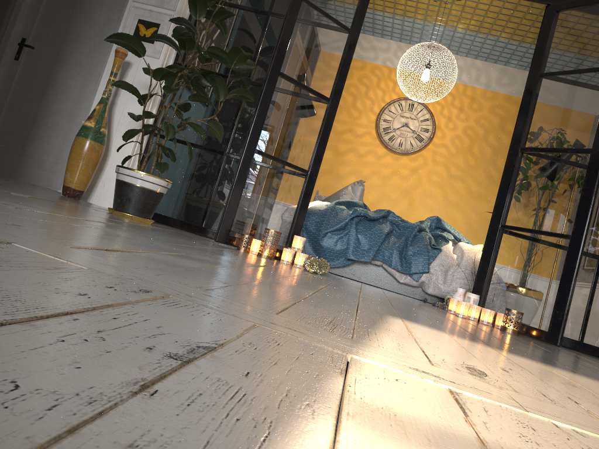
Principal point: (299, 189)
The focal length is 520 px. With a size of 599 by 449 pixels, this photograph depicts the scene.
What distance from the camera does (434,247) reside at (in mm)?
4024

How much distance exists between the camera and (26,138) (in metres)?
4.36

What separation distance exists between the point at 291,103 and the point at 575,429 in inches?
118

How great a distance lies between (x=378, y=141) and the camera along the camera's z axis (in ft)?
21.2

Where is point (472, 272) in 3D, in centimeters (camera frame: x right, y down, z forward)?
(127, 61, 380)

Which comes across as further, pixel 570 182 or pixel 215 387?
pixel 570 182

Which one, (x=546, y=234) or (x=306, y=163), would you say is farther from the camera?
(x=306, y=163)

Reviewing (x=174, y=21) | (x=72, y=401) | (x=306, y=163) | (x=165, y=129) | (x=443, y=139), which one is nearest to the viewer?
(x=72, y=401)

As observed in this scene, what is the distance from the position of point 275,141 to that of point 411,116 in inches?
130

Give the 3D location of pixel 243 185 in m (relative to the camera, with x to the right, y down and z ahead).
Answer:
(-0.37, -0.03, 3.41)

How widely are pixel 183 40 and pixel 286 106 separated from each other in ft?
2.62

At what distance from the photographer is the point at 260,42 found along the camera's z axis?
13.0 feet

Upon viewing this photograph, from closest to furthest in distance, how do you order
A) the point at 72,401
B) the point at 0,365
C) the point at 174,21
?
the point at 72,401 < the point at 0,365 < the point at 174,21

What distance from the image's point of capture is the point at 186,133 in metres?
3.95

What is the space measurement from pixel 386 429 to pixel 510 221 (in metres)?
3.27

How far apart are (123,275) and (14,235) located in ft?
0.90

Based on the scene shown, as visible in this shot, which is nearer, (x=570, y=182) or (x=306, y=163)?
(x=570, y=182)

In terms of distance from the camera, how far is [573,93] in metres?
3.40

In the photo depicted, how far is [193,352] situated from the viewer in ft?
1.87

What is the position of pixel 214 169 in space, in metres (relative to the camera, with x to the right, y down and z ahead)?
(-0.63, -0.15, 3.88)

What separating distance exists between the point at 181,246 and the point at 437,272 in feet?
7.79

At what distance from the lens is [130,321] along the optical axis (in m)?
0.63

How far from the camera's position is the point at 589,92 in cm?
332
